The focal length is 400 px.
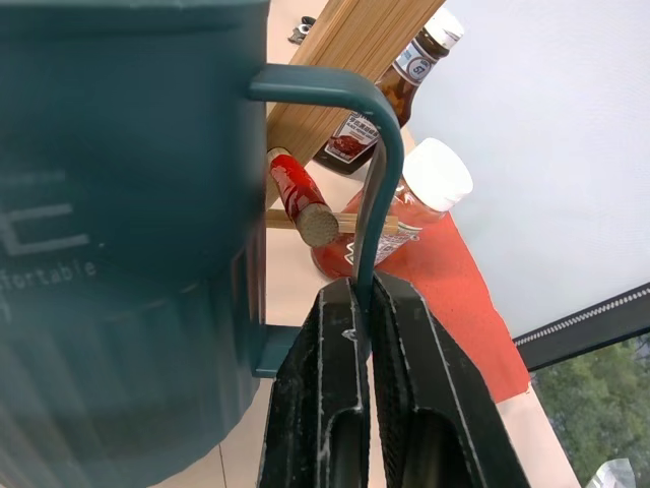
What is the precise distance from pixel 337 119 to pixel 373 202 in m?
0.063

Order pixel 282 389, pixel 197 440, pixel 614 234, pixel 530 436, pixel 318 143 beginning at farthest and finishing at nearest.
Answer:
pixel 614 234 > pixel 530 436 > pixel 318 143 > pixel 197 440 > pixel 282 389

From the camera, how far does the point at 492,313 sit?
0.377m

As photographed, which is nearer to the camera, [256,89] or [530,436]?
[256,89]

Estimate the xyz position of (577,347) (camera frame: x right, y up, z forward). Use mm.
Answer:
(331, -134, 509)

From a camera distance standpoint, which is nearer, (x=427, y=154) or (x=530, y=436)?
(x=427, y=154)

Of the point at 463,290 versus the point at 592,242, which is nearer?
the point at 463,290

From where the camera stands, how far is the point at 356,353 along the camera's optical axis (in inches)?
2.58

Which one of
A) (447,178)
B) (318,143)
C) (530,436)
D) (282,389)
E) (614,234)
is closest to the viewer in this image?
(282,389)

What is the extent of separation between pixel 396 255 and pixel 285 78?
0.294 metres

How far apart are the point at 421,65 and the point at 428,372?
1.070 feet

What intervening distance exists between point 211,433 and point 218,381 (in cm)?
2.0

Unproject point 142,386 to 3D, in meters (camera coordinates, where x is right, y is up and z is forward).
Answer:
(-0.038, -0.031, 0.085)

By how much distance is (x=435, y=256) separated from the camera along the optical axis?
38.1cm

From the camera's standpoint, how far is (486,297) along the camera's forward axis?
0.393 meters

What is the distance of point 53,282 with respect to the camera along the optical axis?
66mm

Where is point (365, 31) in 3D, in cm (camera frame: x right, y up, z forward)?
(1.3, 6.1, 11.4)

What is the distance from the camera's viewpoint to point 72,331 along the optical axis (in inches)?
2.83

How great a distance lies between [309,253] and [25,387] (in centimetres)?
27.2

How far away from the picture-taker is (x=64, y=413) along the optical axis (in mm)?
82

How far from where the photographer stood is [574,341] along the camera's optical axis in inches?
20.13

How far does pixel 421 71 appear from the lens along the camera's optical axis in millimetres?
336

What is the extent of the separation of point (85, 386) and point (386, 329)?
0.201 feet
